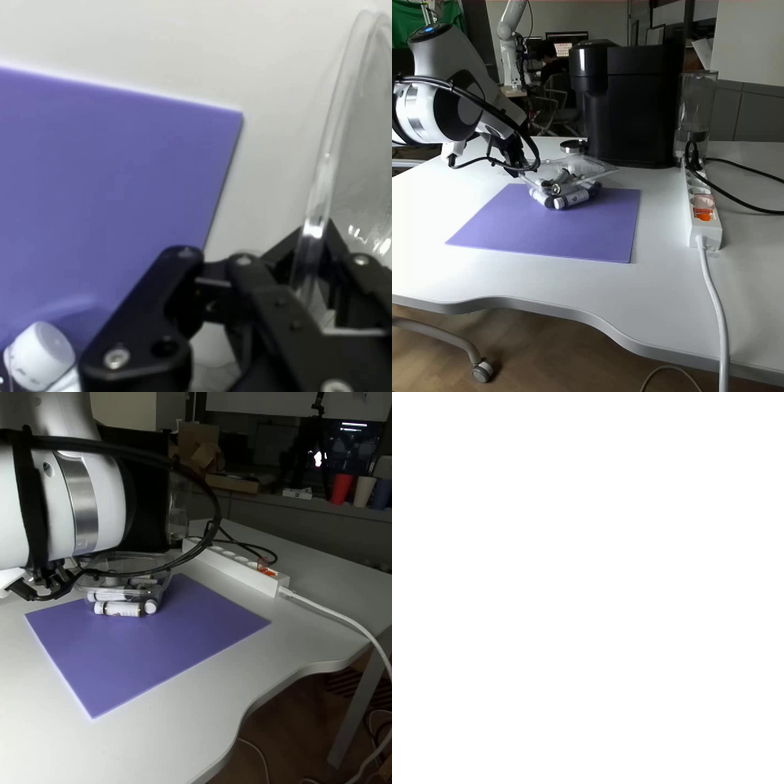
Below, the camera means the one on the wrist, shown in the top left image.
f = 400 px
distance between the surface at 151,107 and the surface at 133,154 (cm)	1.9
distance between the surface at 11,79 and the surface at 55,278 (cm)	7.7
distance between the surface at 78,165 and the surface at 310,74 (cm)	10.6
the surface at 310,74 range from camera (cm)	17.4
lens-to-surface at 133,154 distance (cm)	15.2
